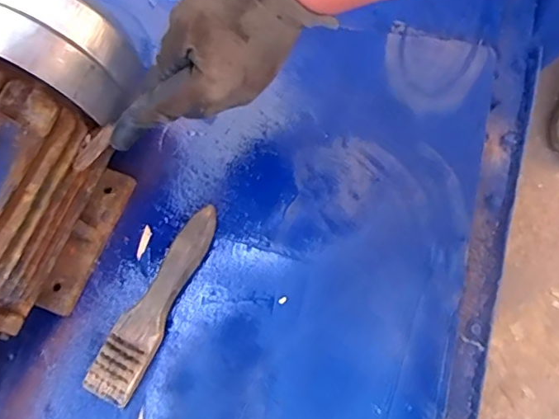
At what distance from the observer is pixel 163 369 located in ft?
1.512

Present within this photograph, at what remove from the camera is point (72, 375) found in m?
0.465

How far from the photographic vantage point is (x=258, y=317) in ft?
1.550

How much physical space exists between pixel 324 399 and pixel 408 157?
0.237m

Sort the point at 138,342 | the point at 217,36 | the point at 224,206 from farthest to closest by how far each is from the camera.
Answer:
1. the point at 224,206
2. the point at 138,342
3. the point at 217,36

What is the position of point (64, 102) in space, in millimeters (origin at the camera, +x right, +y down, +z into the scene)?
(-162, -81, 395)

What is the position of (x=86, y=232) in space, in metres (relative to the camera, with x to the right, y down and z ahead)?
(-0.179, 0.021, 0.486)

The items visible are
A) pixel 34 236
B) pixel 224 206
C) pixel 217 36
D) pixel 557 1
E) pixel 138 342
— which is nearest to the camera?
pixel 217 36

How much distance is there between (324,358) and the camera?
462 mm

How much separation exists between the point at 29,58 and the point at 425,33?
1.300 feet

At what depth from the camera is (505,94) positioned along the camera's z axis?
55.0 cm

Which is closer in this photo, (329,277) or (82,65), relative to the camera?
(82,65)

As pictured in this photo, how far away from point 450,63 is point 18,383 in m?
0.514

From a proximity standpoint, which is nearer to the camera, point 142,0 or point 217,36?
point 217,36

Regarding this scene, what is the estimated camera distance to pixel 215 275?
1.597ft

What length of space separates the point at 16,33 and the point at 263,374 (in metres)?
0.332

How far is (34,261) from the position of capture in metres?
0.404

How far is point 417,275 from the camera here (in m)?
0.473

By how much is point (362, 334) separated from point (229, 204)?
0.172 metres

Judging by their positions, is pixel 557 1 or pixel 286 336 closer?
pixel 286 336

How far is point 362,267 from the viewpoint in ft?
1.565

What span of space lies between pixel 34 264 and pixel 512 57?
19.91 inches

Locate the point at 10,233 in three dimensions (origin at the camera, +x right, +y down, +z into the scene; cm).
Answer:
(-19.0, 1.7, 36.8)
